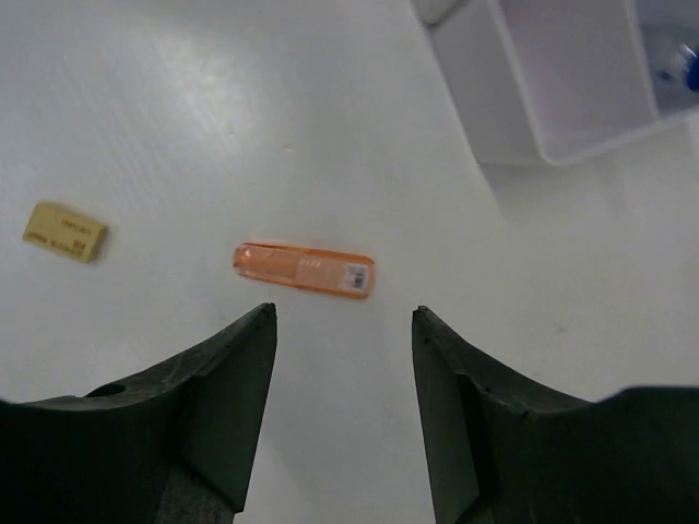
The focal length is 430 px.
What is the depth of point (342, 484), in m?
0.298
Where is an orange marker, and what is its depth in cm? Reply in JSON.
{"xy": [317, 270], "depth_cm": 25.6}
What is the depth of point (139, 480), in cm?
6.2
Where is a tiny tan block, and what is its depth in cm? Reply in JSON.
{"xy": [63, 231], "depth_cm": 22.3}
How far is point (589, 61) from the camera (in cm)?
21.8
